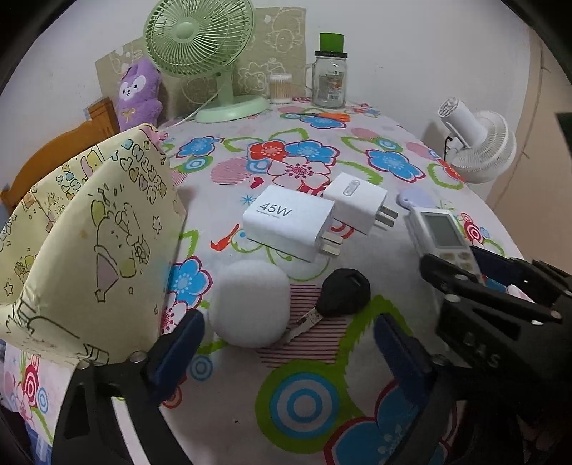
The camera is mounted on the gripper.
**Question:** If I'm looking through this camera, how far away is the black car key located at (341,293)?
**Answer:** 13.4 centimeters

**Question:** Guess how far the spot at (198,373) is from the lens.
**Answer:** 10.7 centimeters

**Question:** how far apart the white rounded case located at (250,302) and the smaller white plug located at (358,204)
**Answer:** 10.8 centimeters

